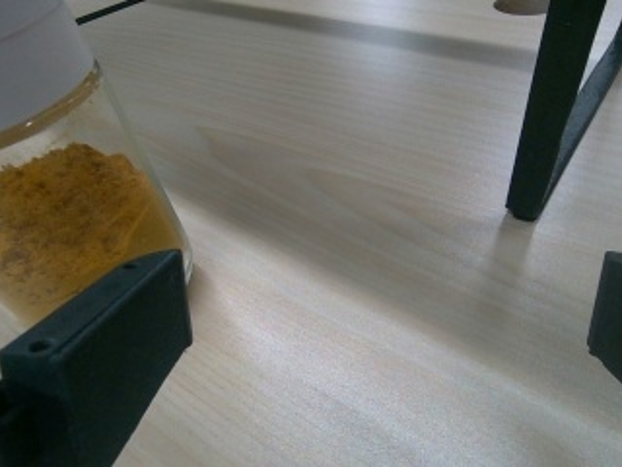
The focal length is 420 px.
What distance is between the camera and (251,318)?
19.3 centimetres

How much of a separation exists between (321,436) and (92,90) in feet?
0.455

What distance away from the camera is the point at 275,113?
1.010ft

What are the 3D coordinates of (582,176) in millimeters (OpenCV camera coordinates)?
(153, -32, 225)

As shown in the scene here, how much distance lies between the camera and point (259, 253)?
0.713ft

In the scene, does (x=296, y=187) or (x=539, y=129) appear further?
(x=296, y=187)

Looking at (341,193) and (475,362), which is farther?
(341,193)

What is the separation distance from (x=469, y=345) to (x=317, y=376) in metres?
0.063

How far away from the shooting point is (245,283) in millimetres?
207

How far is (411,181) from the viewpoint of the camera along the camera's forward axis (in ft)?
0.776

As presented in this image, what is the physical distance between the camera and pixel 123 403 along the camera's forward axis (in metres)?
0.075

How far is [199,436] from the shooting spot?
0.510 ft

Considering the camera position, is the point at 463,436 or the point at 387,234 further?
the point at 387,234

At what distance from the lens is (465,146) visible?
0.828 feet

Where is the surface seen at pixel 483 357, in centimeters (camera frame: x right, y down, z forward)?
(6.8, 4.9, 16.2)

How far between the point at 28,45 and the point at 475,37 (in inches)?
13.70

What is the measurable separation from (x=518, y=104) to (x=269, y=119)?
0.174 meters

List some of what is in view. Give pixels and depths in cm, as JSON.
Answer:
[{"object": "jar", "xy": [43, 213], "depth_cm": 13.6}]
